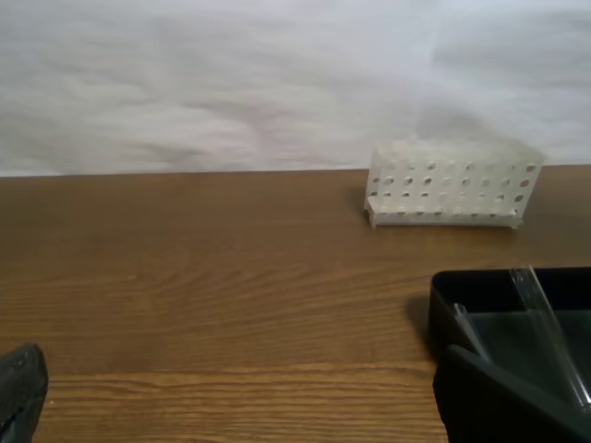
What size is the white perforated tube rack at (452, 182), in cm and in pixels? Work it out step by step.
Physical span ≈ 18.9 cm
Opposite edges: (369, 181), (535, 184)
Span in pixels = √((535 − 369)² + (184 − 181)²) = 166 px
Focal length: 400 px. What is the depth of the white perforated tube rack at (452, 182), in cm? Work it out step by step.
Distance from the camera = focal length × physical span ÷ span in pixels = 400 × 18.9 ÷ 166 = 45.5 cm
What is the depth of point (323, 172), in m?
0.629
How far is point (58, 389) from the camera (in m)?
0.295
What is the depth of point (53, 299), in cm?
38.1
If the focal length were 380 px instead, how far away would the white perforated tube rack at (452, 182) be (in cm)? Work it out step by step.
Distance from the camera = focal length × physical span ÷ span in pixels = 380 × 18.9 ÷ 166 = 43.3 cm
